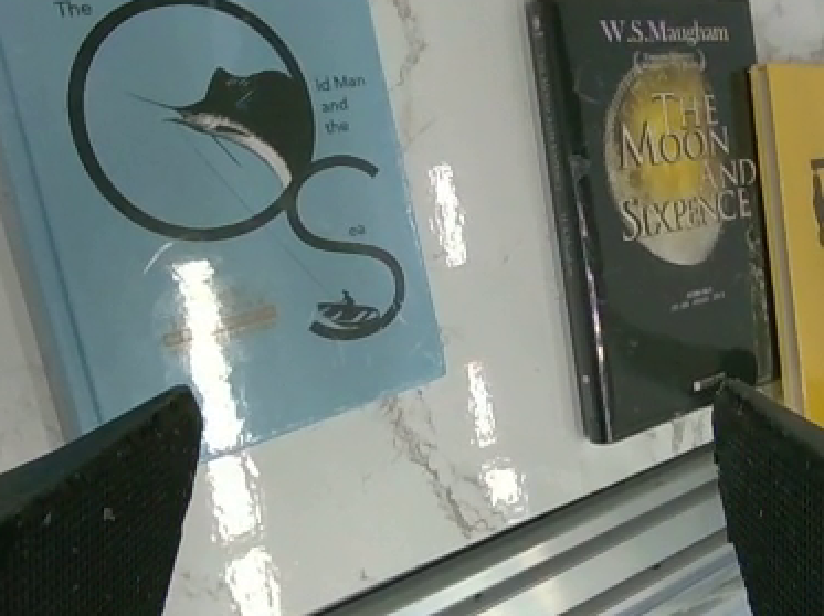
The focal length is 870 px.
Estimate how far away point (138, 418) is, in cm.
12.6
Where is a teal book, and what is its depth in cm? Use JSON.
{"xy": [166, 18], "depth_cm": 30.9}
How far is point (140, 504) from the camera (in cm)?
12.0
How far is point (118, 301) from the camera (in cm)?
30.0
